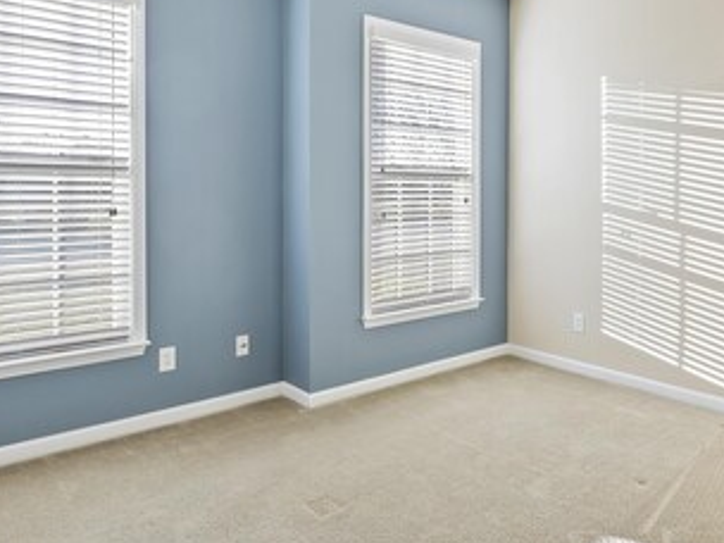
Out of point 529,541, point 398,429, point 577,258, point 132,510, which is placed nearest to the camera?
point 529,541

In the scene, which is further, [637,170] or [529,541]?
[637,170]

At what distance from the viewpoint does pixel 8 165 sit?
3157mm

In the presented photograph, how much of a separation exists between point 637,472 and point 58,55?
325 cm

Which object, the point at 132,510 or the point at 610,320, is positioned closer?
the point at 132,510

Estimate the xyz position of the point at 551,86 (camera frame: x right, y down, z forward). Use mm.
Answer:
(1330, -1291, 4343)

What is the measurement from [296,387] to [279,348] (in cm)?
26

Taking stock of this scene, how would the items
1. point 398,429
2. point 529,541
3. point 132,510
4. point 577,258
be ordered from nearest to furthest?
point 529,541 < point 132,510 < point 398,429 < point 577,258

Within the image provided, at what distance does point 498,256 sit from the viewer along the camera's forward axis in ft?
15.7

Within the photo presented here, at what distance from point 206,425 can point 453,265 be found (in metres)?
1.85

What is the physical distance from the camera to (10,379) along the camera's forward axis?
331cm

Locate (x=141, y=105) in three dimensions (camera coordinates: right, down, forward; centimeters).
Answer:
(-108, -85, 347)

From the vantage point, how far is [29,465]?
10.9 ft

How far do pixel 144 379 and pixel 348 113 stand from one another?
5.96ft

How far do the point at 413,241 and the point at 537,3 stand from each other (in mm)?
1919

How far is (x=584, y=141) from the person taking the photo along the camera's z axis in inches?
163

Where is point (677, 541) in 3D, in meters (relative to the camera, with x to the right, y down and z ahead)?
(1.14, 0.96, 2.31)

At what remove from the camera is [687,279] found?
361cm

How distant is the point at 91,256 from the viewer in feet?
11.3

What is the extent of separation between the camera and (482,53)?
14.7 feet

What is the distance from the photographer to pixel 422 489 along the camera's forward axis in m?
2.86

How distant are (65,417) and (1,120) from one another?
141cm

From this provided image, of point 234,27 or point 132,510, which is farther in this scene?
point 234,27
